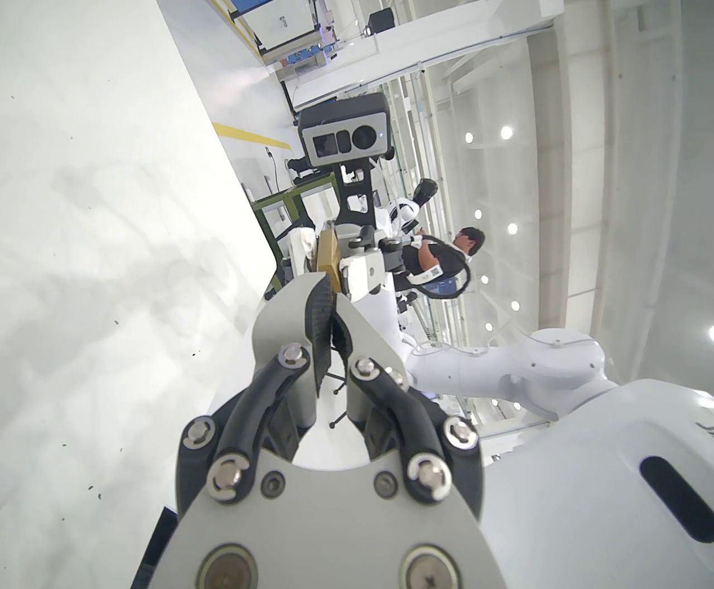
**Checking: how far is the spot at pixel (167,180) from my camera right now in meters? Digits only.**
0.34

**what is distance of the spot at pixel (598,168) to the camera
Answer in meters. Digits only.**
2.68

**So which is further, the spot at pixel (81,262) or the spot at pixel (618,262)?**
spot at pixel (618,262)

**What is the distance between the spot at pixel (167,180) and the spot at pixel (569,122), measured point to point in meters? Digits only.**
3.83

